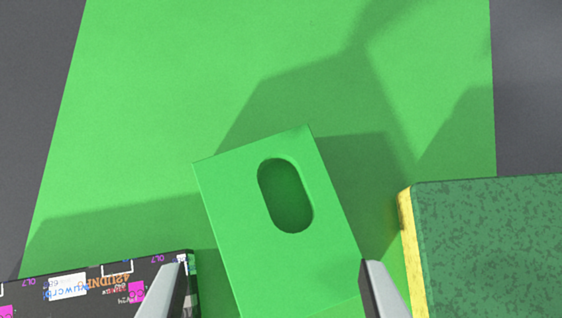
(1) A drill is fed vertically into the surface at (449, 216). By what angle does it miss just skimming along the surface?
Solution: 90°
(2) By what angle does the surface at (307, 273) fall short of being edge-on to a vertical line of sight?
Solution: 90°
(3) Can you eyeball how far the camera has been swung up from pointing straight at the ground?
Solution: 15°
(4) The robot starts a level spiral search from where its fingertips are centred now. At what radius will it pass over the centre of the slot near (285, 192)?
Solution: 0.030 m
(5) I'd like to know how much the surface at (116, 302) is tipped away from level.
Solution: 0°
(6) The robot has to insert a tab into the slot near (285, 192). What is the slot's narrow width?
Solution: 0.019 m
